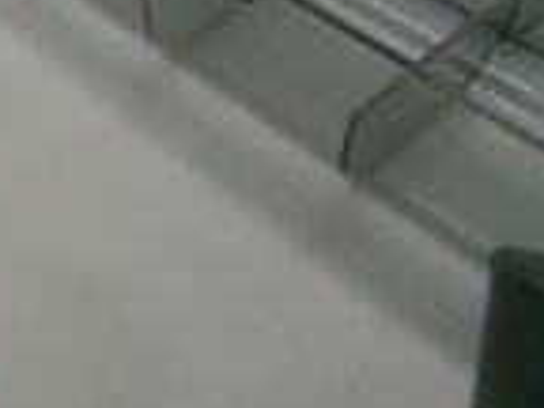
* **viewer distance to pixel 175,51 (inches):** 7.7
* **camera-to-pixel 357,391 distance (inches):** 6.3
* **sensor-to-pixel 20,24 distance (inches):** 8.4
* **camera depth of pixel 292,243 (inches):** 7.0
